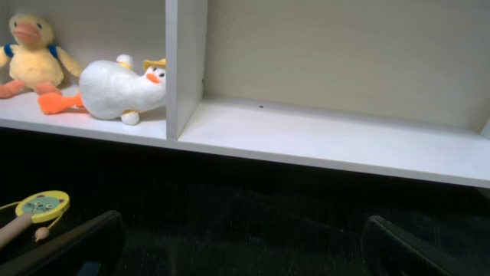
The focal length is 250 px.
Q: gripper needs to line up with the white plush duck at (x=119, y=94) — move left or right?
A: left
Q: which is farther from the gripper fingertips, the yellow plush duck at (x=36, y=57) or the rattle?
A: the yellow plush duck
Q: In the picture, does the path from the white plush duck at (x=119, y=94) to the rattle go down or up?
A: down
